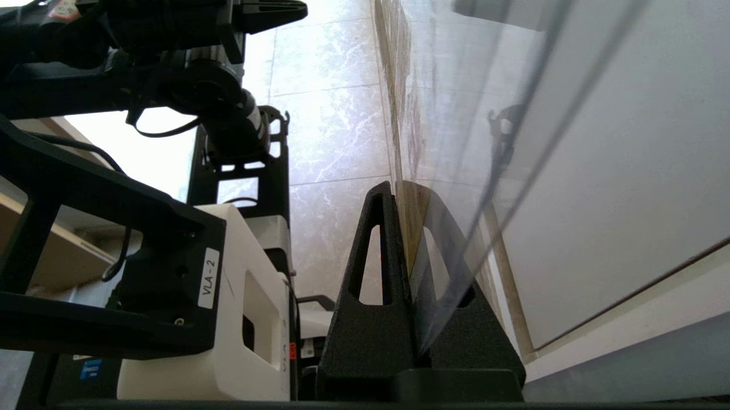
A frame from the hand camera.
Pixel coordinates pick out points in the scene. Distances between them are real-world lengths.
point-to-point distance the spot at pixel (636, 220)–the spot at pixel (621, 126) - 147 millimeters
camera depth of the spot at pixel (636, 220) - 566 millimeters
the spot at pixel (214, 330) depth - 230 millimeters
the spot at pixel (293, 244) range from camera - 1485 millimeters
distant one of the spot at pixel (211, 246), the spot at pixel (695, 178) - the spot at pixel (695, 178)
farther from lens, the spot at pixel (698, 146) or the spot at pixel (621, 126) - the spot at pixel (621, 126)
